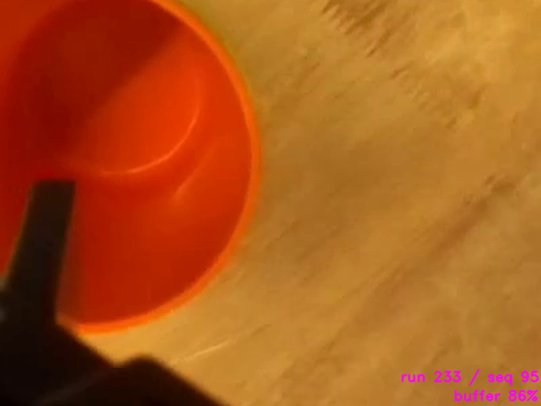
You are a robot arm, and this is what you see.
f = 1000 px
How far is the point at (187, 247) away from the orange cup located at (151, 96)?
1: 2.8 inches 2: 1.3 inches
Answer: 1: 2.8 inches
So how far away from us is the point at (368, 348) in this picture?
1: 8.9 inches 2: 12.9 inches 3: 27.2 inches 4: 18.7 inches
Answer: 2: 12.9 inches
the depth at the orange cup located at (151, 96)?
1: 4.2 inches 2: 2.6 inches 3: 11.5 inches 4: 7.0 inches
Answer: 3: 11.5 inches
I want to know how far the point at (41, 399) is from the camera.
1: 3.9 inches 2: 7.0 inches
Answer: 1: 3.9 inches
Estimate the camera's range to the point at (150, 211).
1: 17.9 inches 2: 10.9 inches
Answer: 2: 10.9 inches
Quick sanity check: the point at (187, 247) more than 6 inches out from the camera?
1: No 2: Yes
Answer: 2: Yes
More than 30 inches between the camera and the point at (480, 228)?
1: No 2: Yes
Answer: 1: No
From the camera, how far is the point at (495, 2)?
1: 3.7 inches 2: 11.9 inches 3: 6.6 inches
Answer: 2: 11.9 inches
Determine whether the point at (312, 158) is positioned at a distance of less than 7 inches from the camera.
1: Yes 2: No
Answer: 2: No
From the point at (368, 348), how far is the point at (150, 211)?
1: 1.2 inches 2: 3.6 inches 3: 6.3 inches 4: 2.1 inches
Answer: 2: 3.6 inches
